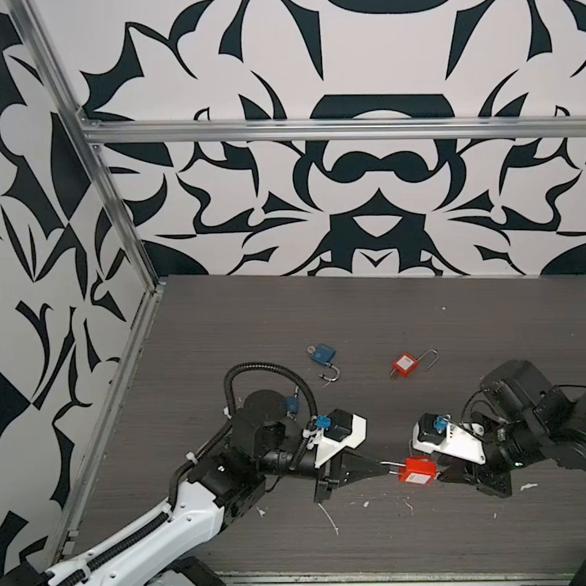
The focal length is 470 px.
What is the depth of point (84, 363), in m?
1.007
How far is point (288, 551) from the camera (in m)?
0.825
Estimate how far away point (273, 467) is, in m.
0.644
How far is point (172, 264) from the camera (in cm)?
126.3
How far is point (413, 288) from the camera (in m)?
1.266
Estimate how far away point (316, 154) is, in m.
1.025
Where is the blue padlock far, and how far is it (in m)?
(323, 354), 1.078 m
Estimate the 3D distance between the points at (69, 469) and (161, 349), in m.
0.310
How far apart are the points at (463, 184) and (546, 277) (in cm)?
37.7
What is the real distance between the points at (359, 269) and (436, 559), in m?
0.732
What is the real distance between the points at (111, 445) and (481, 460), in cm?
75.7
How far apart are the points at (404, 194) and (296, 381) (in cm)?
67.8
